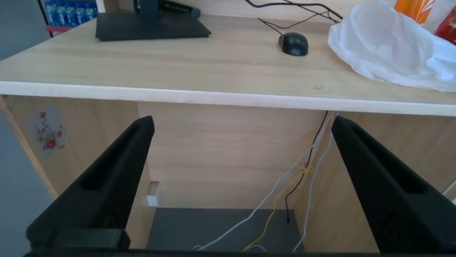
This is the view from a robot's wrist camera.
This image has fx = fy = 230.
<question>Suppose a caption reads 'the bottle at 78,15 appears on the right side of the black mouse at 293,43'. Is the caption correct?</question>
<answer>no</answer>
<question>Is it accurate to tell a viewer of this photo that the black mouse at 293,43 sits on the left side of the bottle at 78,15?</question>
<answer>no</answer>
